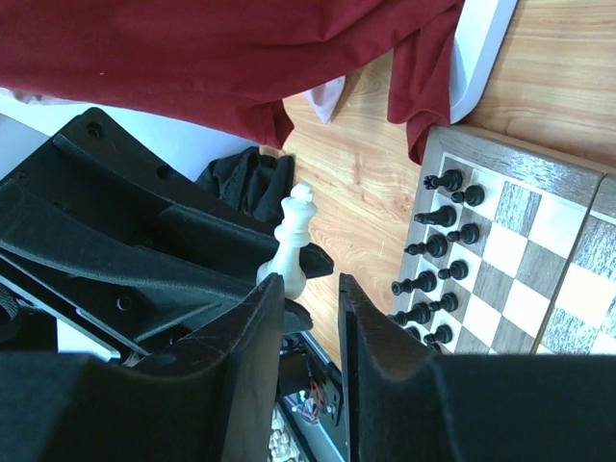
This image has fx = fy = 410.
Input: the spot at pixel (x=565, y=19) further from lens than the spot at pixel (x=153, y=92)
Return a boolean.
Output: false
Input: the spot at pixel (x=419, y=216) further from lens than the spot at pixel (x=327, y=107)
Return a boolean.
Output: false
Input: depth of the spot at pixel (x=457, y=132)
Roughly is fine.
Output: about 12 inches
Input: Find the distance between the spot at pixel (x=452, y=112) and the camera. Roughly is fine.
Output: about 12 inches
